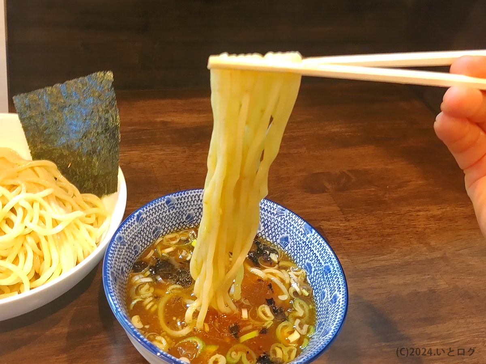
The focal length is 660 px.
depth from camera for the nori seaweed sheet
It's roughly 41.5 cm from the lens.
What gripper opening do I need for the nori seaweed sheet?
I'd estimate 6.2 cm.
